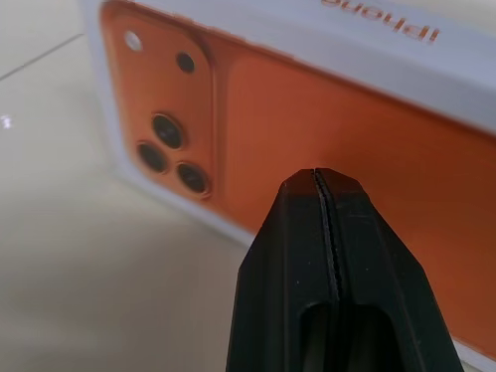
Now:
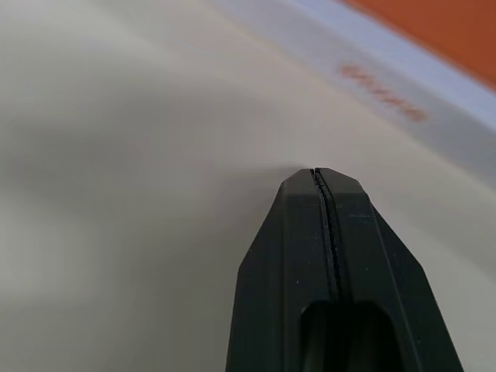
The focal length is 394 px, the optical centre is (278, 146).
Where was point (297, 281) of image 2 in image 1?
on the gripper
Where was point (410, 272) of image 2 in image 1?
on the gripper
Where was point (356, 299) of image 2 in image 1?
on the gripper
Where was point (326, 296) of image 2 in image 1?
on the gripper
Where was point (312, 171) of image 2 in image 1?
on the gripper
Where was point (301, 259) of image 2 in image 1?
on the gripper
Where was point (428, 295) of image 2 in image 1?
on the gripper
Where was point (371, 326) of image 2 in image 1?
on the gripper
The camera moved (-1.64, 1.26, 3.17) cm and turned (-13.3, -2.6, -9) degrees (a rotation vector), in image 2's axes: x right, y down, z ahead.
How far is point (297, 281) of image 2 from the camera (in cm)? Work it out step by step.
In image 1: it moves with the camera, so can't triangulate
Depth by eye: about 5.9 cm
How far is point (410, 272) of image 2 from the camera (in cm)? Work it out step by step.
In image 1: it moves with the camera, so can't triangulate
Depth by eye: about 6.3 cm
